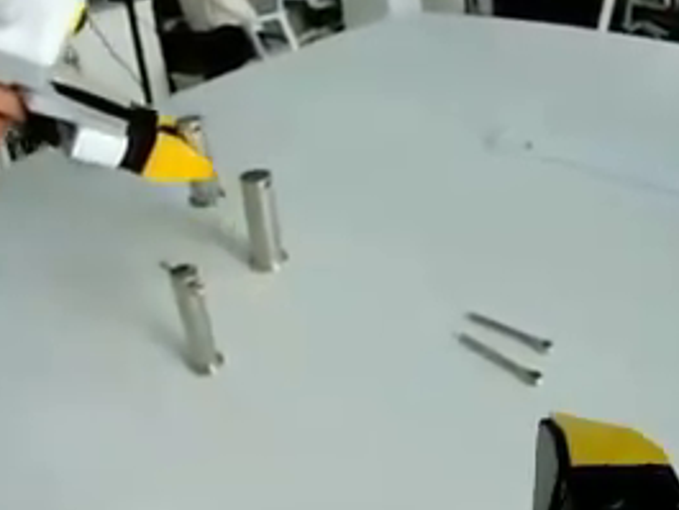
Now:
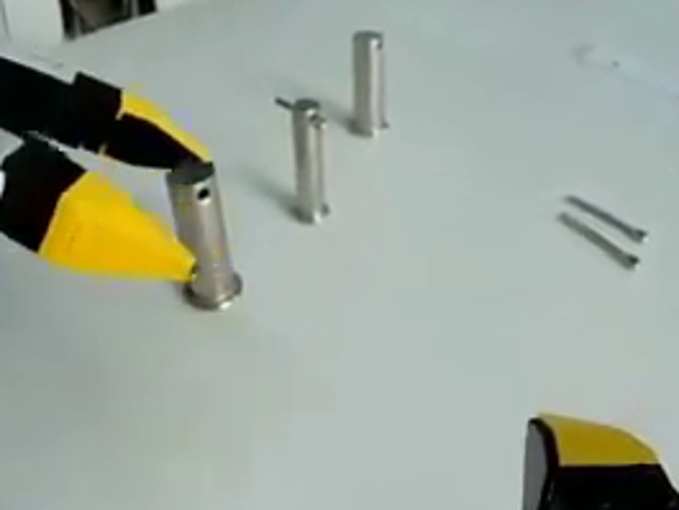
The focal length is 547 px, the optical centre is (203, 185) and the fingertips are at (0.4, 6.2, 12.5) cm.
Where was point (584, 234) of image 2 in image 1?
[485, 355]
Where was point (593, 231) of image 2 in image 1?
[494, 351]
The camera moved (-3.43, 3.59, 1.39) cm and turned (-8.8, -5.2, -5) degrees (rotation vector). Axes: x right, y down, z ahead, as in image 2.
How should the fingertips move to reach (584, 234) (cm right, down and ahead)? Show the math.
Same point in image 1: (485, 355)
Lens distortion: too large to triangulate
Depth by eye ≈ 22.5 cm
Right of the camera ≈ 19.1 cm
Down from the camera ≈ 2.5 cm
Offset = (right, down, depth) − fingertips = (19.1, 2.5, 22.5) − (0.4, 6.2, 12.5) = (18.7, -3.7, 10.0) cm
If I closed now, would that point be between the fingertips? no
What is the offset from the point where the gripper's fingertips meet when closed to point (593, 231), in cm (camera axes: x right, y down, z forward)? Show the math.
Same point in image 1: (494, 351)
Lens distortion: too large to triangulate
Depth by eye ≈ 22.5 cm
Right of the camera ≈ 19.7 cm
Down from the camera ≈ 2.4 cm
Offset = (right, down, depth) − fingertips = (19.7, 2.4, 22.5) − (0.4, 6.2, 12.5) = (19.3, -3.8, 10.0) cm
If I closed now, would that point be between the fingertips? no
